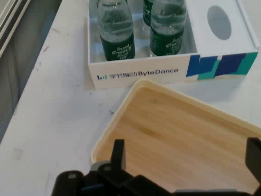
Query: Checking: how far is the surface at <151, 102> from the wooden tray located at <188, 140>?
a. 99 mm
b. 189 mm
Result: a.
Query: Compute the depth of the wooden tray located at <188, 140> in camera coordinates.
a. 931 mm
b. 475 mm
Result: b.
Query: How far is it from the surface at <26, 92> over to the surface at <223, 10>?
a. 744 mm
b. 416 mm
c. 232 mm
Result: b.
Query: Would the surface at <28, 42> be farther from the viewpoint than the surface at <189, 139>?
a. Yes
b. No
Result: a.
